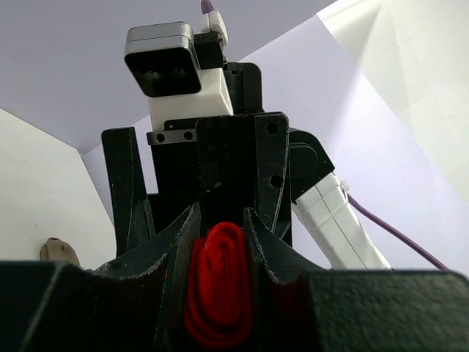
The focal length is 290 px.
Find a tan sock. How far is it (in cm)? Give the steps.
Pixel: (56, 249)
Edge pixels: (42, 247), (76, 253)
Size in the image = √((76 - 42)² + (253 - 247)²) = 35 px
Actual size ≈ 6.3 cm
Depth = focal length × actual size / size in the image = 290 × 6.3 / 35 = 52.2 cm
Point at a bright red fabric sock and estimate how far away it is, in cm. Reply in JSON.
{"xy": [218, 301], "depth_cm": 9.7}
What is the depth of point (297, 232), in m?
0.761
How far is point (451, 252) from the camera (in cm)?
73.0
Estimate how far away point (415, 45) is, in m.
0.932
